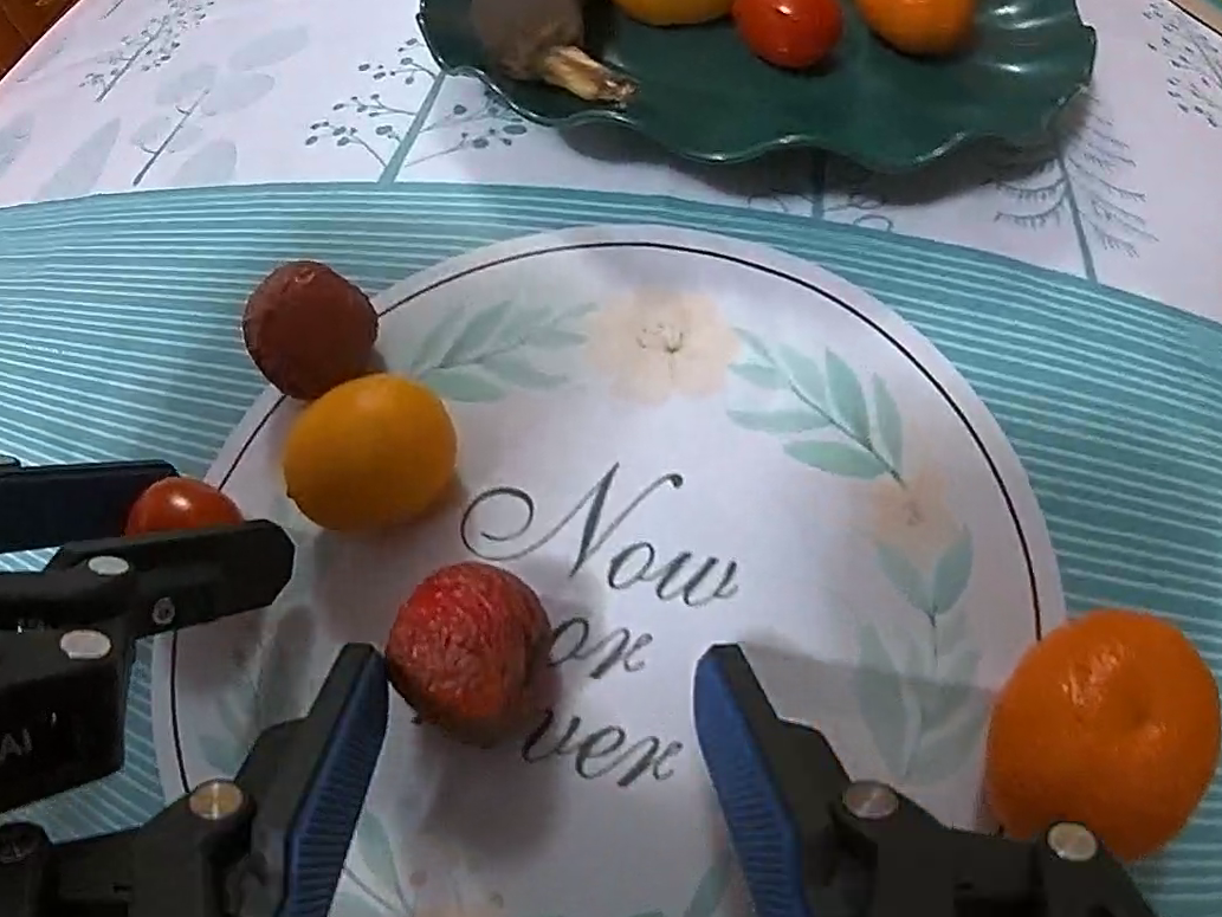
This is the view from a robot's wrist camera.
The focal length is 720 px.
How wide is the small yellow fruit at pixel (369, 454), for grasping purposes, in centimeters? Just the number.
3.6
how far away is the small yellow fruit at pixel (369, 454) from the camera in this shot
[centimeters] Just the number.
13.5
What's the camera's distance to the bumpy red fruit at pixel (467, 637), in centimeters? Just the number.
11.5
